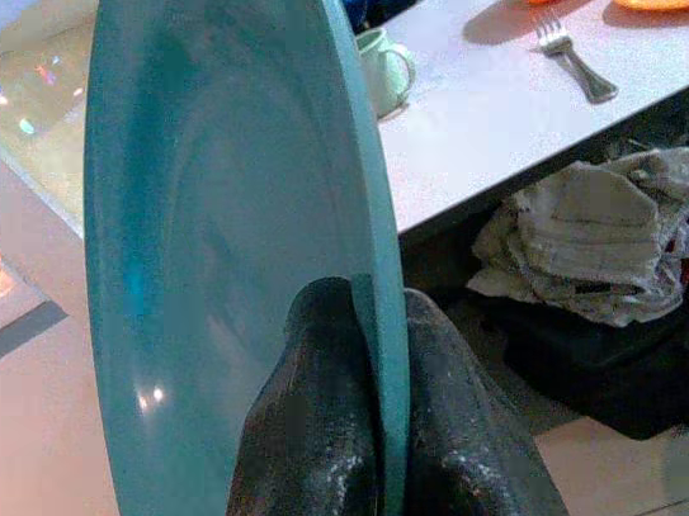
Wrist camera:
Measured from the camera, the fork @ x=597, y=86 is forty centimetres away.
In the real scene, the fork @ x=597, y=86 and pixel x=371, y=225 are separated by forty centimetres, point to point.
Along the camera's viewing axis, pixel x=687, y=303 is seventy-five centimetres out.
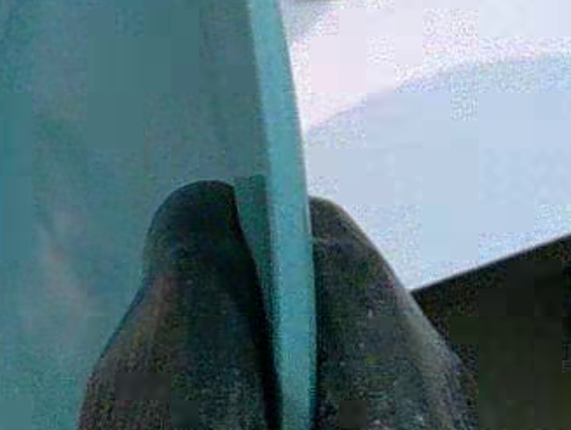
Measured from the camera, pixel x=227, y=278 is seven centimetres away.
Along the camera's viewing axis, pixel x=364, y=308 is seven centimetres out.
